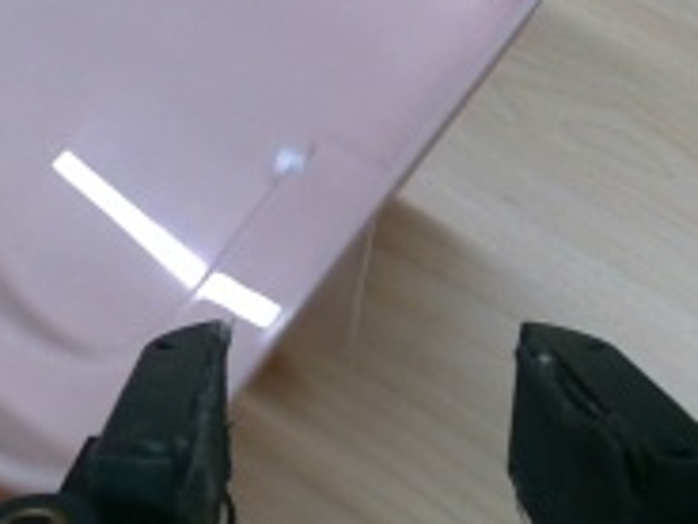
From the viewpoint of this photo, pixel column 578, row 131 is 26 centimeters away.
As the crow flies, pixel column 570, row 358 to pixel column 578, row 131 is 19 centimeters.
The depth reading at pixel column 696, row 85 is 27 centimeters.
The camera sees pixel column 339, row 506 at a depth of 23 centimeters.
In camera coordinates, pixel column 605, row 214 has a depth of 25 centimeters.
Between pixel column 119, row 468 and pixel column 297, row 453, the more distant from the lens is pixel column 297, row 453.
